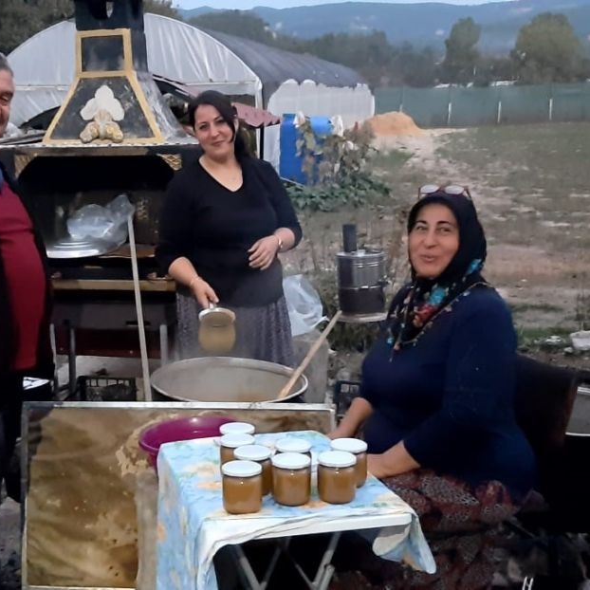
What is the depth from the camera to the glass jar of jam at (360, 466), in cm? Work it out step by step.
Edges: (334, 438), (364, 483)
True size parallel to the image plane ≈ 13.1 cm
Size in pixels = √((364 − 334)² + (483 − 438)²) = 54 px
Focal length ≈ 910 px
Distance = focal length × true size ÷ size in pixels = 910 × 13.1 ÷ 54 = 220.8 cm
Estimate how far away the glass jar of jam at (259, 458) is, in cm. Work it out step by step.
Edges: (235, 448), (270, 492)
True size parallel to the image plane ≈ 13.3 cm
Size in pixels = √((270 − 235)² + (492 − 448)²) = 56 px
Distance = focal length × true size ÷ size in pixels = 910 × 13.3 ÷ 56 = 216.1 cm
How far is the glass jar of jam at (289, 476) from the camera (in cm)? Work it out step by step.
Edges: (291, 452), (291, 506)
True size parallel to the image plane ≈ 12.5 cm
Size in pixels = 506 − 452 = 54 px
Distance = focal length × true size ÷ size in pixels = 910 × 12.5 ÷ 54 = 210.6 cm
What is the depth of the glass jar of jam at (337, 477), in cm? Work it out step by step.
Edges: (337, 450), (337, 504)
True size parallel to the image plane ≈ 12.4 cm
Size in pixels = 504 − 450 = 54 px
Distance = focal length × true size ÷ size in pixels = 910 × 12.4 ÷ 54 = 209.0 cm
